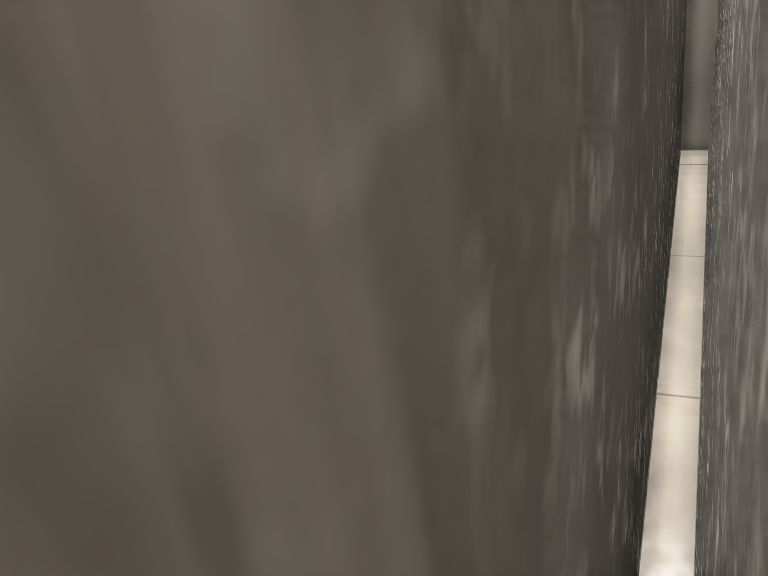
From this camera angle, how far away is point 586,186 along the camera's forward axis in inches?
14.43

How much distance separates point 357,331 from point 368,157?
30 mm

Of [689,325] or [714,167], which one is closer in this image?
[714,167]

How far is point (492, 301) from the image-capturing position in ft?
0.670

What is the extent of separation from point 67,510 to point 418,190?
0.314ft

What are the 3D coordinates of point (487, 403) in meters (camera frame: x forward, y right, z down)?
(0.205, 0.029, 0.033)

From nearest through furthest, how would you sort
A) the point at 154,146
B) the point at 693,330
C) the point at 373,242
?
the point at 154,146, the point at 373,242, the point at 693,330

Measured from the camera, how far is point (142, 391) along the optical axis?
74mm

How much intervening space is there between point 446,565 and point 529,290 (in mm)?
106

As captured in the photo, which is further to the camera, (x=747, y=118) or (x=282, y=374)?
(x=747, y=118)

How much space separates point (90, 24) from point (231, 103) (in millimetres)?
22

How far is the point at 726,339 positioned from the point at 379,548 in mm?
523

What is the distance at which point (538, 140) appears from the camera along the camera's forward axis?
0.823 ft

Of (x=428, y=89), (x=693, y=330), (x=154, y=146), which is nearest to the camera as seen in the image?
(x=154, y=146)

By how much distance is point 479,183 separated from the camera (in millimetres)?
186

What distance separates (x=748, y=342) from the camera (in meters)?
0.369

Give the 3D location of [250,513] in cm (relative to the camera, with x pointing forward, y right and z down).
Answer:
(9.4, -1.7, 3.0)

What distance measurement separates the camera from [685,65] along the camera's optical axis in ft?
6.798

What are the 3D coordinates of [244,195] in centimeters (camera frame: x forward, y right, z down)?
(8.9, -1.7, -1.1)

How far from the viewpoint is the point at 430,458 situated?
6.34 inches

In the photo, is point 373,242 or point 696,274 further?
point 696,274

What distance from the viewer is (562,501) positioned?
0.347 metres

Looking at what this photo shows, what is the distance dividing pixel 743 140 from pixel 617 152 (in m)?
0.092
